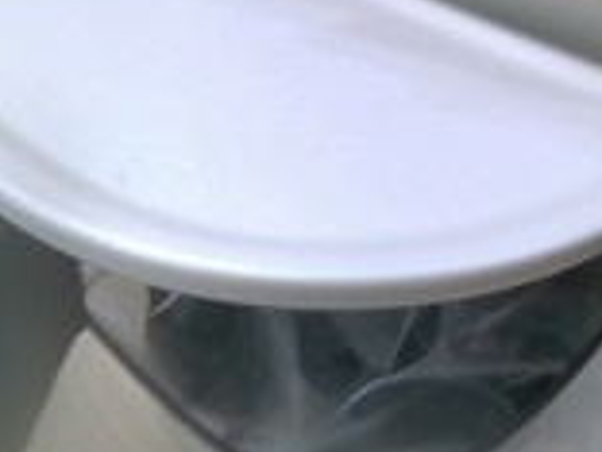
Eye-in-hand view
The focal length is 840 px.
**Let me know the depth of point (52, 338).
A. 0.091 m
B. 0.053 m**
A.

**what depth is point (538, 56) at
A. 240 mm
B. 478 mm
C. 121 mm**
C.

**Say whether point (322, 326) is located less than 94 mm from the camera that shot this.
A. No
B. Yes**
A.

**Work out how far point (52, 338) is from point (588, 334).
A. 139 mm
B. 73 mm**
B.

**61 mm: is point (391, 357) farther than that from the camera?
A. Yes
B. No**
A.

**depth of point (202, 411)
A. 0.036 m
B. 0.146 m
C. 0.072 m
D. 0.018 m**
B.

